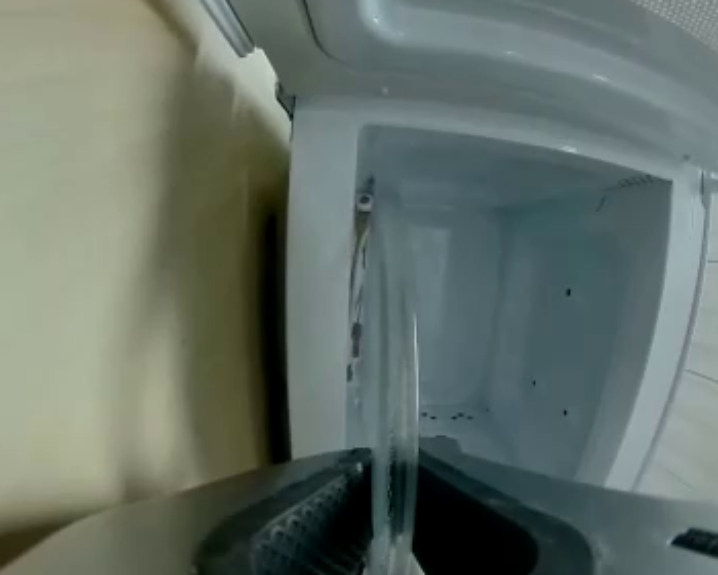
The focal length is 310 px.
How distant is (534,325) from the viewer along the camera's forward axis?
1.115 feet

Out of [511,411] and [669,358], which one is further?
[511,411]

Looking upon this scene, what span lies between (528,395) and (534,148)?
1.014ft

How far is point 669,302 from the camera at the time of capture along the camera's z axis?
147 millimetres

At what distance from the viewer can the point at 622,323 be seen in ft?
0.613

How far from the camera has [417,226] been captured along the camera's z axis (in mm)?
412

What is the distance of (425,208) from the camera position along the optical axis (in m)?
0.403

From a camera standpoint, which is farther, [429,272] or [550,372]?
[429,272]

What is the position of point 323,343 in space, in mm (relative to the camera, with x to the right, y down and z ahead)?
(-16, 25, 138)

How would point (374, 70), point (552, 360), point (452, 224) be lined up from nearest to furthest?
point (374, 70) < point (552, 360) < point (452, 224)

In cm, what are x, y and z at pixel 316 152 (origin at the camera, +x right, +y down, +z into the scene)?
(-1.8, -5.7, 12.7)

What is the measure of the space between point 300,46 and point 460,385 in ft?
1.474

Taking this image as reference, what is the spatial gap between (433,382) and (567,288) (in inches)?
9.41

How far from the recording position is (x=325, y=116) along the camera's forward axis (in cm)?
12.4

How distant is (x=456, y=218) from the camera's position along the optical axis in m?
0.407

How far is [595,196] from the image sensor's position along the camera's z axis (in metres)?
0.215

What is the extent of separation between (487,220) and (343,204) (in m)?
0.337
